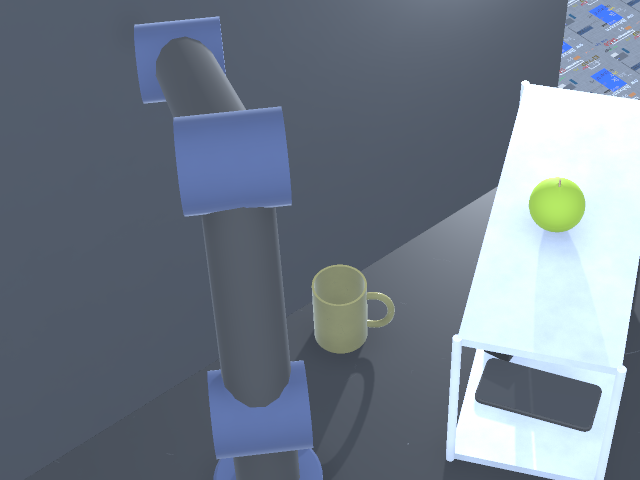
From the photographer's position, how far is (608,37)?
3421 millimetres

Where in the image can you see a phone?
(538, 394)

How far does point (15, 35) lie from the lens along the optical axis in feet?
5.53

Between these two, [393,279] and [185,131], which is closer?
[185,131]

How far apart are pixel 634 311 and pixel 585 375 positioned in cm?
14.4

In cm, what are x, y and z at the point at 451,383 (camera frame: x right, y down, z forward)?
(15.3, 16.7, 157.1)

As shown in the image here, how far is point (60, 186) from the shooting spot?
74.21 inches

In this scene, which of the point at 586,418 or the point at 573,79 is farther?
the point at 573,79

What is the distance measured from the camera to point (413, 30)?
219.3 centimetres

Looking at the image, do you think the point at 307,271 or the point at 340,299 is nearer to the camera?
the point at 340,299

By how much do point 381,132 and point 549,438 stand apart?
30.26 inches

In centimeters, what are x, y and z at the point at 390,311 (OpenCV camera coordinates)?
(9.3, 9.4, 178.2)

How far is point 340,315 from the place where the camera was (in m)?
1.75

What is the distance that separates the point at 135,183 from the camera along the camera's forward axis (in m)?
1.98

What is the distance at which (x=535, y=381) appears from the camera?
68.49 inches

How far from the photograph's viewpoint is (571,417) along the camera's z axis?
1.70m

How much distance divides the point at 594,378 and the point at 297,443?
1.487ft

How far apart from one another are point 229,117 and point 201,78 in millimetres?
193
